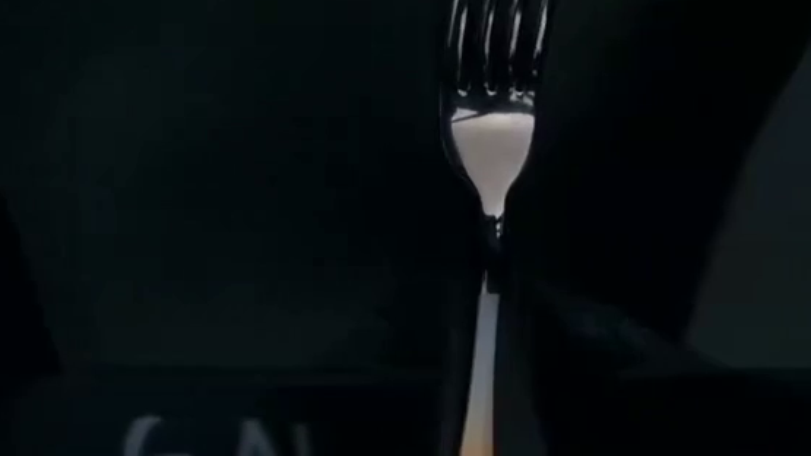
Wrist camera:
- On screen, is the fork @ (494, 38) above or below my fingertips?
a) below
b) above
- b)
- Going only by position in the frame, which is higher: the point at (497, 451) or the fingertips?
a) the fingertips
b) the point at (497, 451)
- a)
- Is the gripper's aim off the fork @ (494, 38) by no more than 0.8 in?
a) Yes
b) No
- b)
